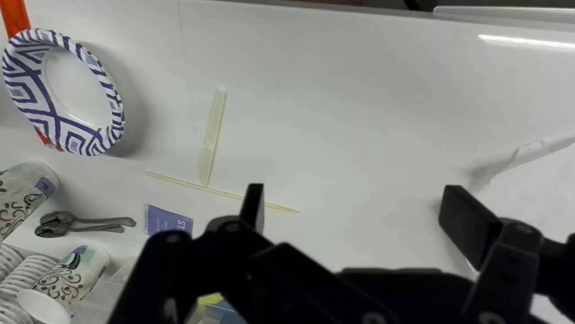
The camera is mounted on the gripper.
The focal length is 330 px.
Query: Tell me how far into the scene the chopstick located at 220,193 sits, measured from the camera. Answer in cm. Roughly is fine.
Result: 46
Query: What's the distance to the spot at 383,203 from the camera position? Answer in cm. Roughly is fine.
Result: 41
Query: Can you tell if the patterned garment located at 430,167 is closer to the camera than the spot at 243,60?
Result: Not visible.
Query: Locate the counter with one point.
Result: 337,113
